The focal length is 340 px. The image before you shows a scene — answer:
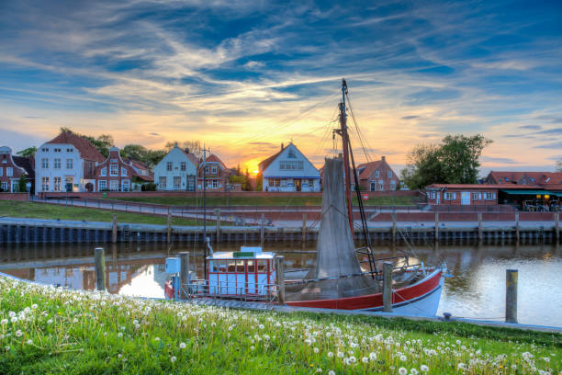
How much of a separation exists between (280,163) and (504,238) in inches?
1550

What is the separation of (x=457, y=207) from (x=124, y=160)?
63.7m

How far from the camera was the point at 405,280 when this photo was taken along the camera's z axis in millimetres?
17719

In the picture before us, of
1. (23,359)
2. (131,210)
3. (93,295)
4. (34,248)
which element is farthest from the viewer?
(131,210)

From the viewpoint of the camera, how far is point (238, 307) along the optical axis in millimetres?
11898

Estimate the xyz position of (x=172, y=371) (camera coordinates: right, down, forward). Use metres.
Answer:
(-1.28, 2.17, 3.97)

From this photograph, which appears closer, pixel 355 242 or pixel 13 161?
pixel 355 242

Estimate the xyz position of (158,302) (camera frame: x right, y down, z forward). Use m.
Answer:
(-2.71, 2.55, 7.44)

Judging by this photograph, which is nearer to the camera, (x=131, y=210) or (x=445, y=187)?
(x=131, y=210)

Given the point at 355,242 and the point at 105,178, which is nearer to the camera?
the point at 355,242

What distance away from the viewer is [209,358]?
14.1 ft

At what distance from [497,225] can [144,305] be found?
154ft

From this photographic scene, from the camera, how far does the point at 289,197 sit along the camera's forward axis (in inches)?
2414

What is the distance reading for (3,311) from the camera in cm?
525

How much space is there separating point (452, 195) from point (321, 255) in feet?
158

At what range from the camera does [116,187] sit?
64.4m

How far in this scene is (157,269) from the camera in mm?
25625

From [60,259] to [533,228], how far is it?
169 feet

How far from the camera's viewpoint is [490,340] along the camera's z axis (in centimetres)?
909

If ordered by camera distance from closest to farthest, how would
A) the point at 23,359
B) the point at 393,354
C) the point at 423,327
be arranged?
the point at 23,359, the point at 393,354, the point at 423,327

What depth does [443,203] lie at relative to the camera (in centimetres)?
5709

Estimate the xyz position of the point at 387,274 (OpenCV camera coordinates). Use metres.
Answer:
(4.22, 3.45, 13.40)

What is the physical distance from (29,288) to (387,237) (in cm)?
3702
